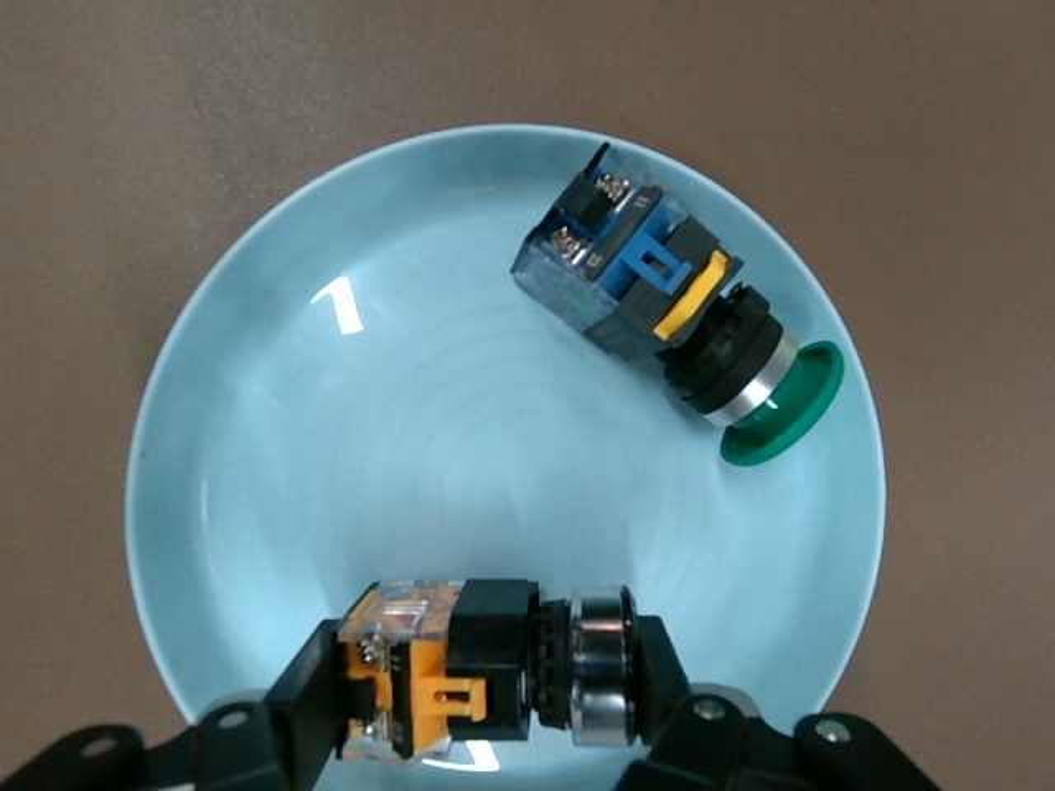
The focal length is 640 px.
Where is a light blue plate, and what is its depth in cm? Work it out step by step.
Position in the image: (365, 412)
Edges: (138, 417), (877, 432)
Span in pixels = √((877 − 138)² + (432 − 417)²) = 739 px
True span ≈ 18.0 cm
Distance = focal length × true span / span in pixels = 640 × 18.0 / 739 = 15.6 cm
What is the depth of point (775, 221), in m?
0.182
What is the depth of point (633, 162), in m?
0.147
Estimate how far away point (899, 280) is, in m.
0.187
